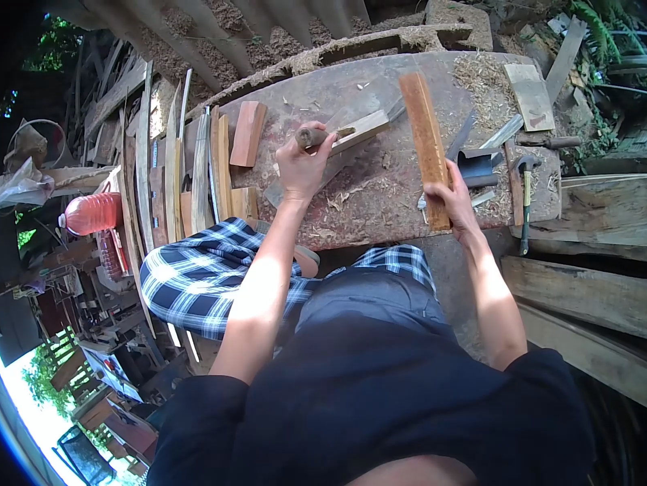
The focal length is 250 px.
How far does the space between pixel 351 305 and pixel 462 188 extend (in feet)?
0.89

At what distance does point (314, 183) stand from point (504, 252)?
3.939 ft

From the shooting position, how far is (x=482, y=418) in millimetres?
120

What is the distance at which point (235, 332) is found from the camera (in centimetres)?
28.5

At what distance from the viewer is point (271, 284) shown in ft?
1.08

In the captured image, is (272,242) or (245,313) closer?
(245,313)

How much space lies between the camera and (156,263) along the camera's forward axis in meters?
0.30

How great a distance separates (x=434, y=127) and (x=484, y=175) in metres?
0.24

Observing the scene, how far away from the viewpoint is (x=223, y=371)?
0.24m

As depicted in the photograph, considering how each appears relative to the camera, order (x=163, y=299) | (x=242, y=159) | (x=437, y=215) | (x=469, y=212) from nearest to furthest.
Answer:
(x=163, y=299) → (x=469, y=212) → (x=437, y=215) → (x=242, y=159)

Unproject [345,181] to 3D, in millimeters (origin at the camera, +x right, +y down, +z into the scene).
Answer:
(52, -152, 602)

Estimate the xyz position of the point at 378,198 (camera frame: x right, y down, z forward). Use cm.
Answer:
(13.4, -10.8, 59.1)

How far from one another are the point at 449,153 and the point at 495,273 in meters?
0.33

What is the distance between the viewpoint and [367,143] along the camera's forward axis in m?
0.57

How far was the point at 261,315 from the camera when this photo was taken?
31.0 centimetres

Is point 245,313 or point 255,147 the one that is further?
point 255,147

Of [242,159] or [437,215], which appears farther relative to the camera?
[242,159]

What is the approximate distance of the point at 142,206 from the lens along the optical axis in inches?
30.49

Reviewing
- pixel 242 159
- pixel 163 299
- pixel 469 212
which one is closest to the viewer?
pixel 163 299

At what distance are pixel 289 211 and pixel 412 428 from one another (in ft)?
1.02

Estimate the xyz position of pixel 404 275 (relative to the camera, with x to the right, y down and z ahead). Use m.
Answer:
(0.152, 0.061, 0.447)

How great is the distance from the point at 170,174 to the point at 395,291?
761mm

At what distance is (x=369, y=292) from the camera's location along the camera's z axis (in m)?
0.36
